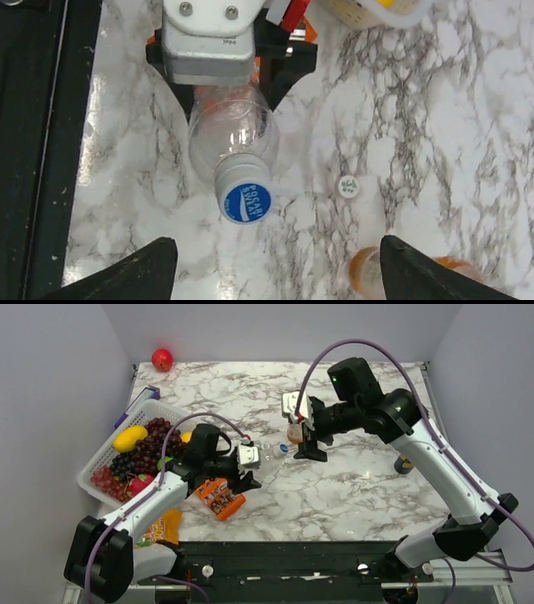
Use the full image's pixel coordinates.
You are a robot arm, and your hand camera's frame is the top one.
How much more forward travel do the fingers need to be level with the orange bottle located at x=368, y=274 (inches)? Approximately 5.3 inches
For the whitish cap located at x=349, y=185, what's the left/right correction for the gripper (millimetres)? 79 millimetres right
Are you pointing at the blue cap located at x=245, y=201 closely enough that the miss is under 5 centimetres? Yep
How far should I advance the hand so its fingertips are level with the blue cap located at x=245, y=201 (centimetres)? Approximately 4.1 centimetres
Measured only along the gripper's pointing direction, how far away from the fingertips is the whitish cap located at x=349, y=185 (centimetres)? Approximately 24.4 centimetres
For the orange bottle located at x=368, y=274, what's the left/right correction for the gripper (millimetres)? 93 millimetres right
